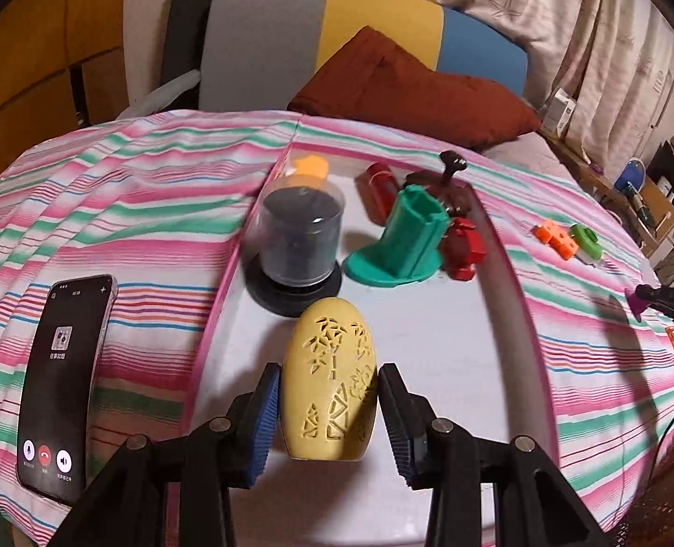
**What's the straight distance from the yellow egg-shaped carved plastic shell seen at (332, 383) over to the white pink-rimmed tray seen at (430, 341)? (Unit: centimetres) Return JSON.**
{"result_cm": 9.0}

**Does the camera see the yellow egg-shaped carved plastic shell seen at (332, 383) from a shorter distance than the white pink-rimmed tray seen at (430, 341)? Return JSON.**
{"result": true}

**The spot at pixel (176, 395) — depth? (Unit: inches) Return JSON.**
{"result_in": 5.0}

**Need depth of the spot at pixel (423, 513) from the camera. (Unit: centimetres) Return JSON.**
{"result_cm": 10.2}

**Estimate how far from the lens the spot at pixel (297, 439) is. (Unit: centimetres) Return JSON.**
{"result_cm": 9.2}

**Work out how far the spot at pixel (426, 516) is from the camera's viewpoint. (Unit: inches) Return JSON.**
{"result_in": 3.9}

